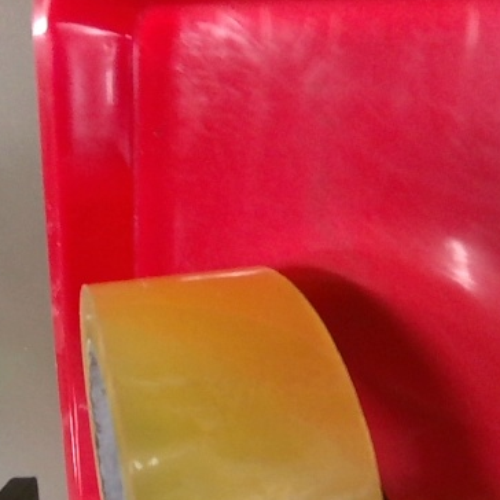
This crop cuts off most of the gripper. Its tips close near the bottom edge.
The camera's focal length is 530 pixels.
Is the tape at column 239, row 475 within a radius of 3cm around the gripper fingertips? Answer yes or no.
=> No
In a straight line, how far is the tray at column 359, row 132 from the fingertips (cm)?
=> 11.5cm
